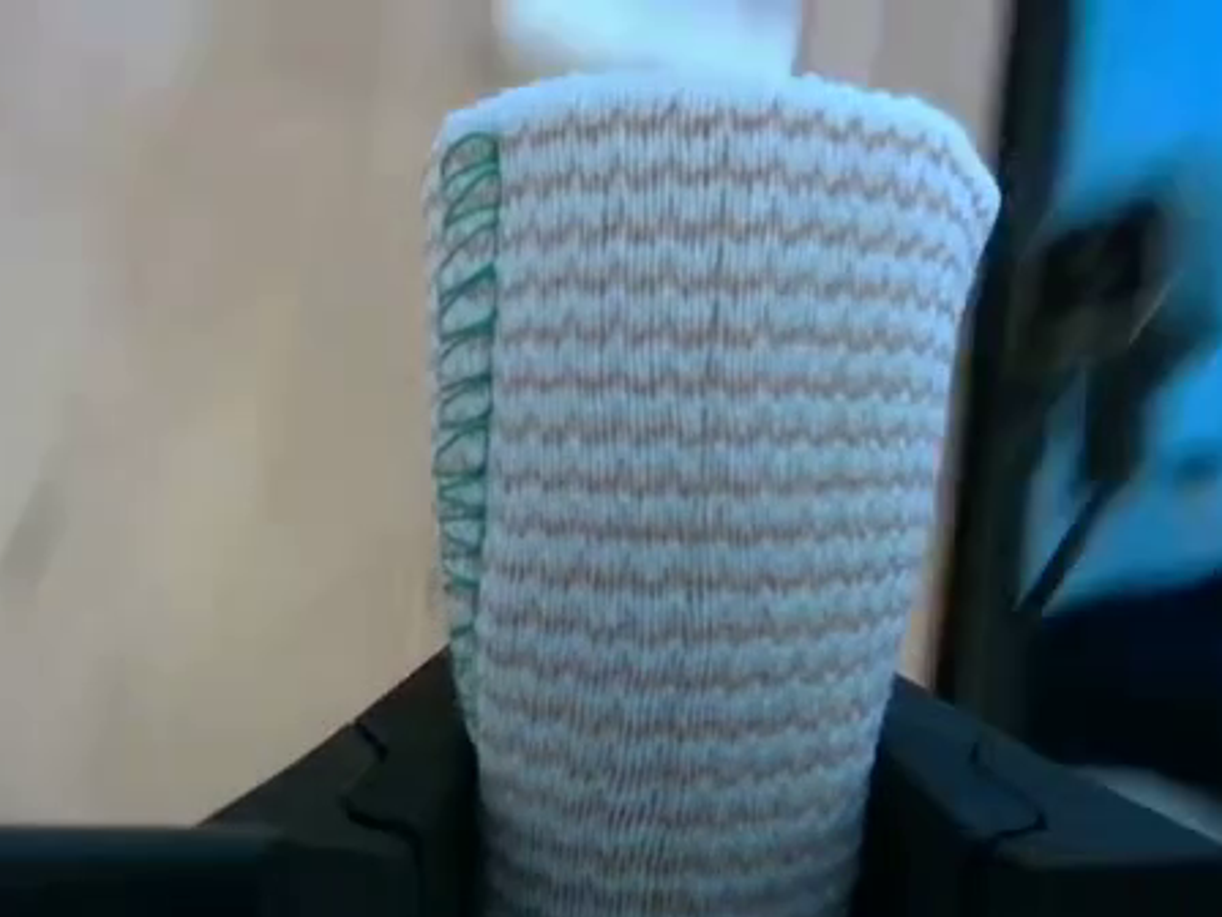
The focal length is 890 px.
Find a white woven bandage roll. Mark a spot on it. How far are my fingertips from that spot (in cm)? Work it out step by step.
Where the fingertips would meet: at (608, 653), depth ≈ 11.0 cm
White woven bandage roll: at (696, 468), depth ≈ 6.2 cm
Ahead = object depth − fingertip depth = 6.2 − 11.0 = -4.8 cm
Right of the fingertips ≈ 0.2 cm
Down from the fingertips ≈ -2.1 cm
Total distance = √(ahead² + right² + down²) = √((-4.8)² + 0.2² + (-2.1)²) = 5.2 cm
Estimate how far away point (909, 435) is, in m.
0.07
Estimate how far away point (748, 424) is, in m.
0.06
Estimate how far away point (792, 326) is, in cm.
6.1
